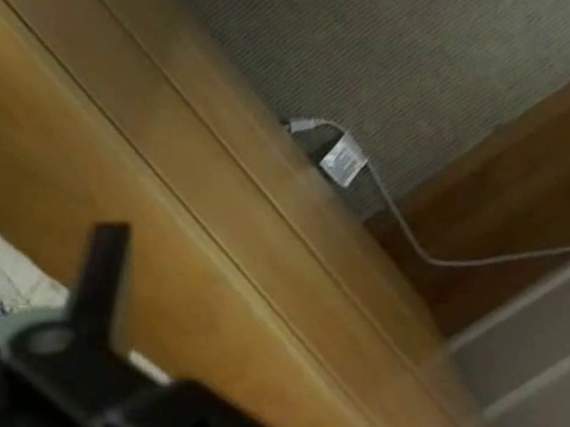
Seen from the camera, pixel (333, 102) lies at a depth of one hundred twenty-five centimetres.
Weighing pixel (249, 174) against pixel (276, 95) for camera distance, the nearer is pixel (249, 174).
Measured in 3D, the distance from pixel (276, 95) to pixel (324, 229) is thirty-eight centimetres.
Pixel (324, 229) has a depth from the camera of ninety-one centimetres.
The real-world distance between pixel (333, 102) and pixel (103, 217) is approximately eighty-two centimetres.
